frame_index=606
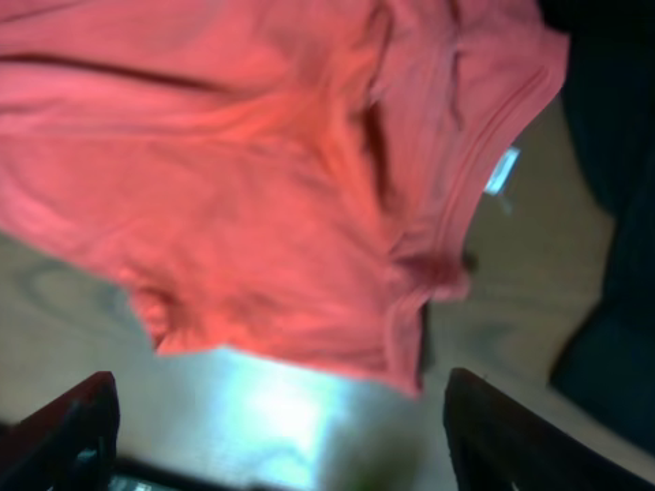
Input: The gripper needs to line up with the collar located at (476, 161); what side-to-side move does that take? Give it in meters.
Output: 0.15 meters right
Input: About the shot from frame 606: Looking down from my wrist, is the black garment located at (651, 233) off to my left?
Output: no
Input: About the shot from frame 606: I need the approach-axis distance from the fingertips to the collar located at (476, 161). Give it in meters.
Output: 0.25 meters
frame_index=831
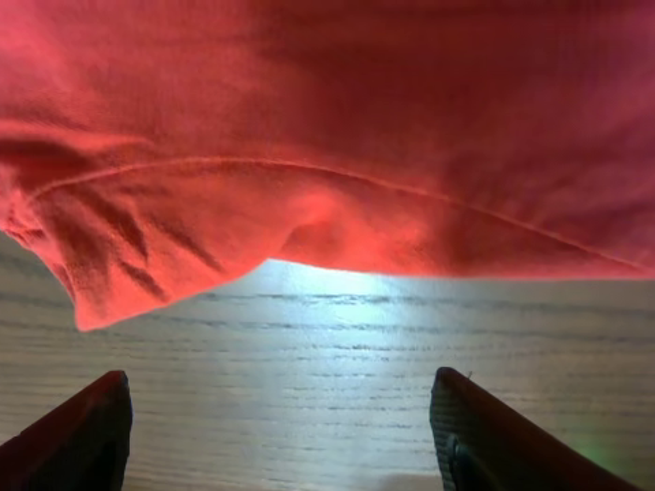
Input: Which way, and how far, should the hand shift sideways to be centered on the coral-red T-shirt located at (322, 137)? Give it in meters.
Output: 0.01 meters right
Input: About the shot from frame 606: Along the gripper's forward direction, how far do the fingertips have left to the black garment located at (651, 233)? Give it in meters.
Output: 0.20 meters
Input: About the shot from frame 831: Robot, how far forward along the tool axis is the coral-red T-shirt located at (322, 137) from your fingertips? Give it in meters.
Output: 0.03 meters
